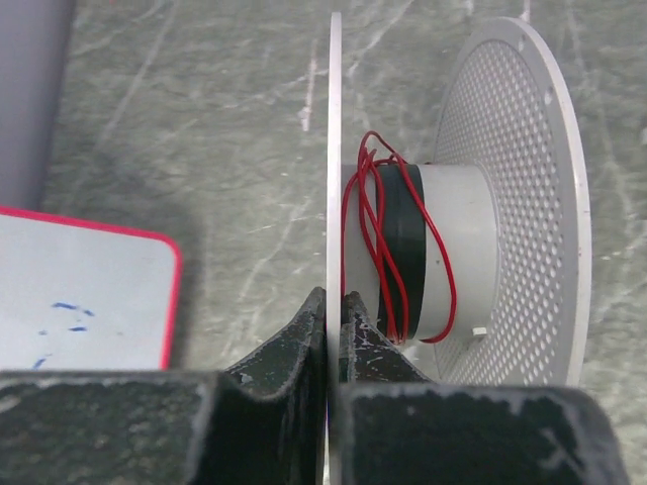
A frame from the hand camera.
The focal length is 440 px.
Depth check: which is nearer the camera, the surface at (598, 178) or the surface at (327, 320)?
The surface at (327, 320).
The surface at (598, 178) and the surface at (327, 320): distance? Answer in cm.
40.2 cm.
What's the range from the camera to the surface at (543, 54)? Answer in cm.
13.9 cm.
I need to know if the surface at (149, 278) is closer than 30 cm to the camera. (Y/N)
N.
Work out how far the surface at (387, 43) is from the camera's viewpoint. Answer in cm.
45.7 cm.
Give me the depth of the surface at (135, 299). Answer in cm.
38.5 cm.
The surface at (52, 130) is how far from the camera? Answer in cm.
50.1 cm.
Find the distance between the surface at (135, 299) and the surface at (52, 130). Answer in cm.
24.8 cm.
